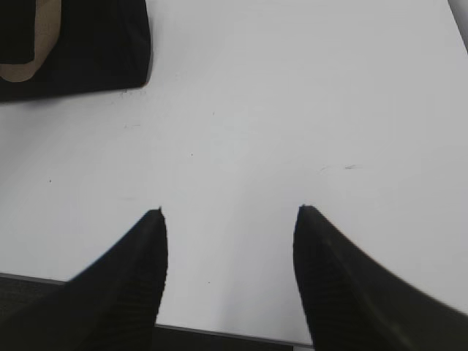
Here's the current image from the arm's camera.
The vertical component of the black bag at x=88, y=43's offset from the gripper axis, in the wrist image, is 2.6 centimeters up.
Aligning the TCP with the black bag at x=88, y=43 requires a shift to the left.
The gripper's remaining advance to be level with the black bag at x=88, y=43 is 33.0 centimeters.
